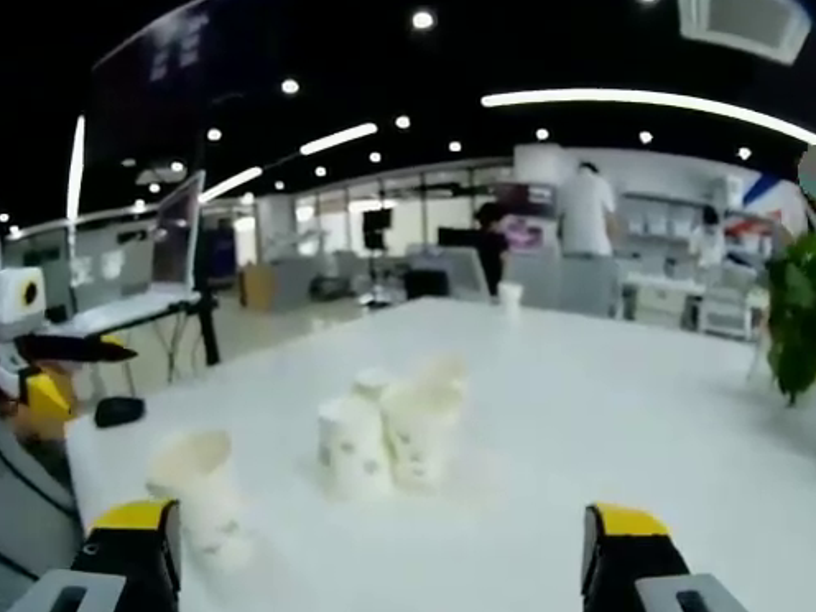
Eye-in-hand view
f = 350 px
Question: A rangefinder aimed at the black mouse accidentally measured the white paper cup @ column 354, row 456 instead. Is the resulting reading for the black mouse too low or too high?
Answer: Too low.

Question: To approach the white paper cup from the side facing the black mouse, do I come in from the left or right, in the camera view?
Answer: Left.

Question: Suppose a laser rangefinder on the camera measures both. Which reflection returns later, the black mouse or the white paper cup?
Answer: The black mouse.

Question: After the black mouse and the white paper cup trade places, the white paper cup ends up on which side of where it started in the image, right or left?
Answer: Left.

